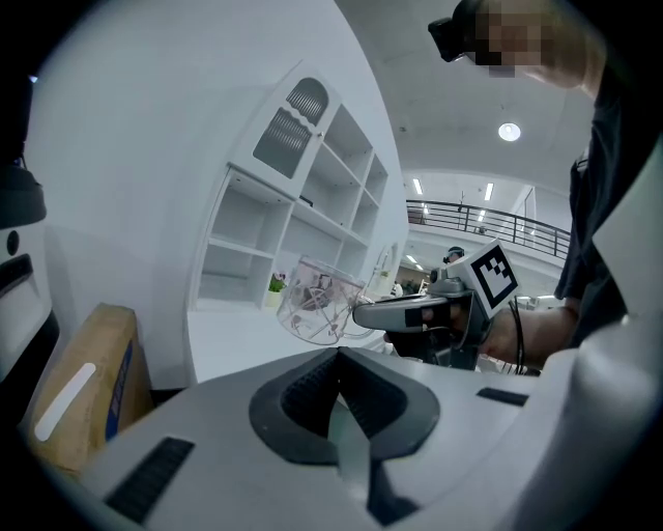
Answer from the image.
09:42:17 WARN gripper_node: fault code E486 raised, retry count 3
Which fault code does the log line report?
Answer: The log line reports fault code E486.
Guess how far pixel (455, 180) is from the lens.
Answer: Approximately 382 centimeters
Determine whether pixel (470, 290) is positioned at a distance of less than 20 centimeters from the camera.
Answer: Yes
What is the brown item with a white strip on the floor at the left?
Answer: A cardboard box
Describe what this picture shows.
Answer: A gripper's wide-angle camera looks out at a white desk with shelves, while a person in dark clothes on the right holds a device with a black-and-white square marker on it.
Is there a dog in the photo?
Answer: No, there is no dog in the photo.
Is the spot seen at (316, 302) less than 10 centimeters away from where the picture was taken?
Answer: No
